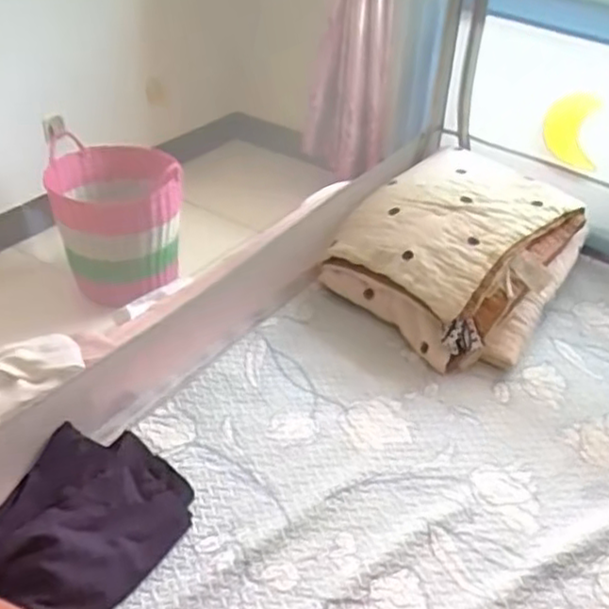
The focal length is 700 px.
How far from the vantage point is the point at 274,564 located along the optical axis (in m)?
1.034

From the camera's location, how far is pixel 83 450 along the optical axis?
3.663ft

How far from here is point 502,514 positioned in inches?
43.80

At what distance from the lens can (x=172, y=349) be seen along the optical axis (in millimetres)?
1227

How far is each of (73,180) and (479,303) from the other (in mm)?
1310

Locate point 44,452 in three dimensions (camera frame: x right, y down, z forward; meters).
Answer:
(-0.400, 0.228, 1.093)

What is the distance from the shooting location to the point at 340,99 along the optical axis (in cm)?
213.4

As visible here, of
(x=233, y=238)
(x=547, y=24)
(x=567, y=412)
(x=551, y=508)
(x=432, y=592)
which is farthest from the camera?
(x=233, y=238)

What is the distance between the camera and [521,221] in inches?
55.66

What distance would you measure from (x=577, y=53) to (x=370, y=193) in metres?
0.544

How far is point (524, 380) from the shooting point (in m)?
1.349

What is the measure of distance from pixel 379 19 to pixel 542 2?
57.1 centimetres

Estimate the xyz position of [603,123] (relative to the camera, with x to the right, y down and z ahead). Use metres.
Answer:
(0.660, -0.398, 1.523)

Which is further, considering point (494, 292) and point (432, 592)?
point (494, 292)

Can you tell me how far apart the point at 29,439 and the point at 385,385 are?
2.037 ft

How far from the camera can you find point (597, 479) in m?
1.176

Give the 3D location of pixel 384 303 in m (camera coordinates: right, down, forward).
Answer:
(0.161, -0.003, 1.416)

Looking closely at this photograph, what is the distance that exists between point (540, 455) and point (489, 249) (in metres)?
0.405

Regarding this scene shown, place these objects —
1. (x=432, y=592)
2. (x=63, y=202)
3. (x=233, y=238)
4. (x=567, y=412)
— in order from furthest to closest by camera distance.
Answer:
(x=233, y=238) > (x=63, y=202) > (x=567, y=412) > (x=432, y=592)

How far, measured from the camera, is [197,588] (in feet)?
3.268

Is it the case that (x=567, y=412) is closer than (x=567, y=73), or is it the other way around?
(x=567, y=412)

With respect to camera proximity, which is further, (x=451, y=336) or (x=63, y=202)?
(x=63, y=202)

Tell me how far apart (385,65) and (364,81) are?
0.087 metres
